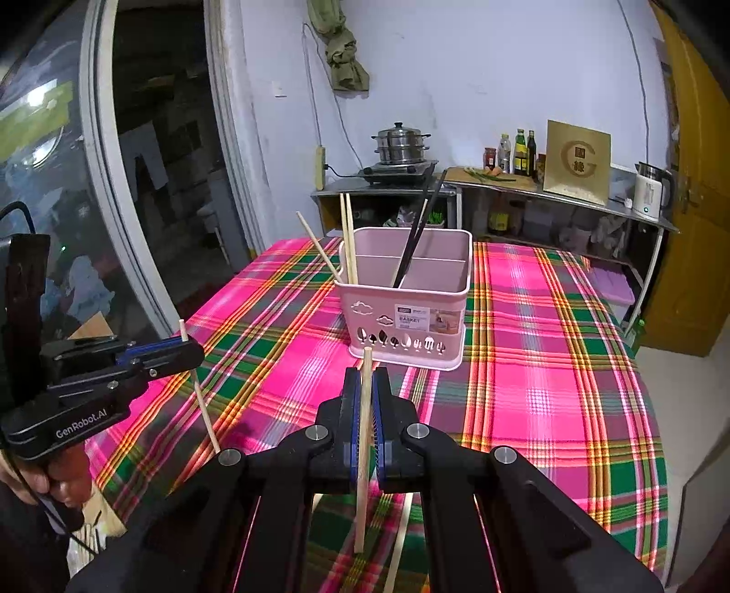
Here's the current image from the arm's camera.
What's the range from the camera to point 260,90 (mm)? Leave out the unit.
920
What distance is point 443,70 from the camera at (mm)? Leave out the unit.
1092
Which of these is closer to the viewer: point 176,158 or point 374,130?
point 374,130
